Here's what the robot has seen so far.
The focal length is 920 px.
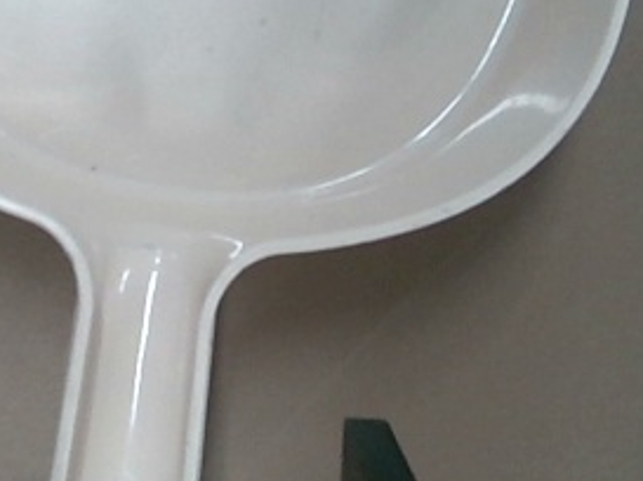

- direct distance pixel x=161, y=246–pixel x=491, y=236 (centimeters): 10.9
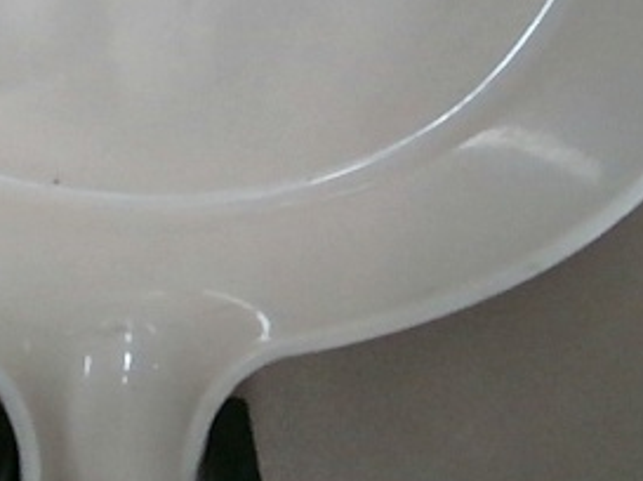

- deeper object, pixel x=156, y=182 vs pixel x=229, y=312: pixel x=156, y=182
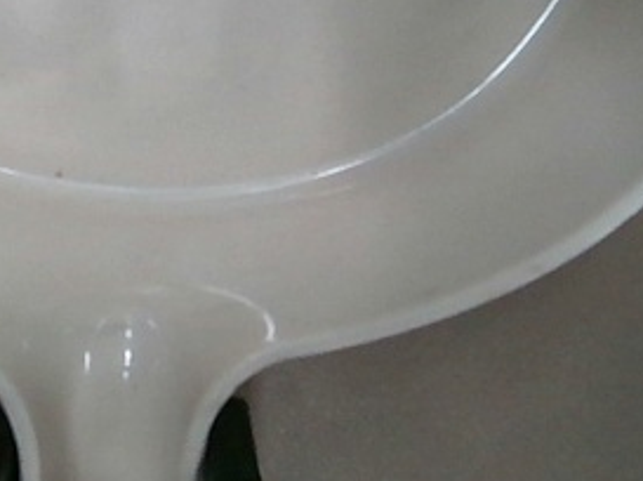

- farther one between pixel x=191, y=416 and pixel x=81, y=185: pixel x=81, y=185
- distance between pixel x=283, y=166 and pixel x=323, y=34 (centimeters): 3.0
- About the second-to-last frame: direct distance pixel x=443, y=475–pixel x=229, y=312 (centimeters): 8.5
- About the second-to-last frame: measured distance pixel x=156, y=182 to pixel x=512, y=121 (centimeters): 7.4
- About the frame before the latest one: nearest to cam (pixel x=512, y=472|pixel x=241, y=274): pixel x=241, y=274
